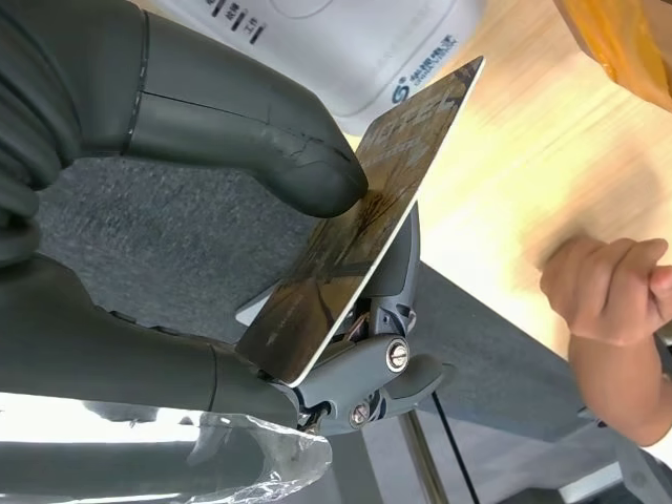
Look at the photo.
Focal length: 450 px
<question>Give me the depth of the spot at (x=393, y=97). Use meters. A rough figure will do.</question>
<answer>About 0.20 m</answer>
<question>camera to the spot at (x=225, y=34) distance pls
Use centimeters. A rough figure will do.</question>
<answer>About 18 cm</answer>
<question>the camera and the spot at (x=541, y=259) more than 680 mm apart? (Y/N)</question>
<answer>N</answer>
